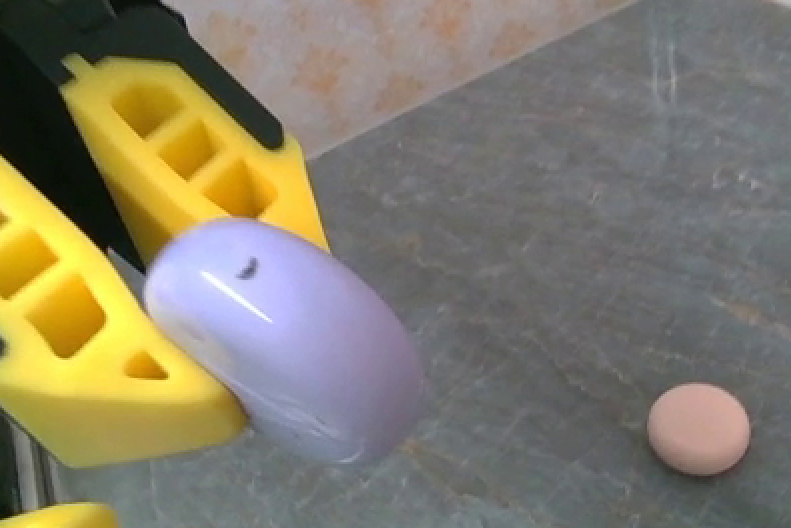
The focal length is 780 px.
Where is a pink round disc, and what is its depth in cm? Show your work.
Pixel: (700, 425)
Endpoints: (648, 430), (750, 430)
Size in the image = 750 - 648 = 102 px
Real size ~ 4.9 cm
Distance from the camera = focal length * real size / size in the image = 780 * 4.9 / 102 = 37.5 cm
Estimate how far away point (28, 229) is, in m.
0.125
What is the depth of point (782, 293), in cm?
46.3
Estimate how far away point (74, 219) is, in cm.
17.5
